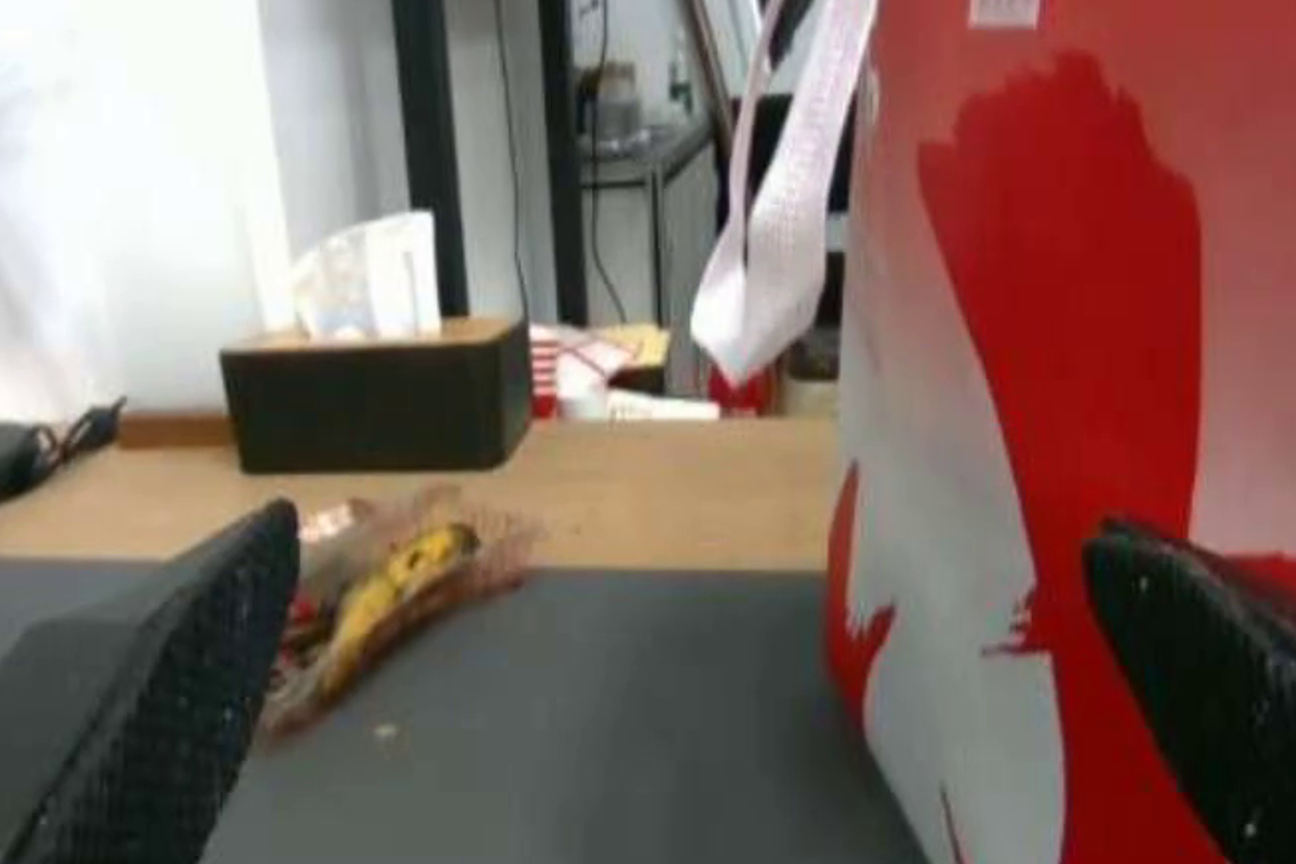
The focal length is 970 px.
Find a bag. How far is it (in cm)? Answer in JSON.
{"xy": [1203, 265], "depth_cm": 16.0}
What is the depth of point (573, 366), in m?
1.314
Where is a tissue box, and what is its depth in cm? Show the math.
Position in the image: (416, 404)
Opposite edges: (228, 397), (530, 393)
Size in pixels = √((530 - 228)² + (397 - 393)²) = 302 px
Actual size ≈ 24.0 cm
Distance = focal length · actual size / size in pixels = 970 · 24.0 / 302 = 77.1 cm
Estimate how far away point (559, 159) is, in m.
1.417
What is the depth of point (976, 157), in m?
0.226
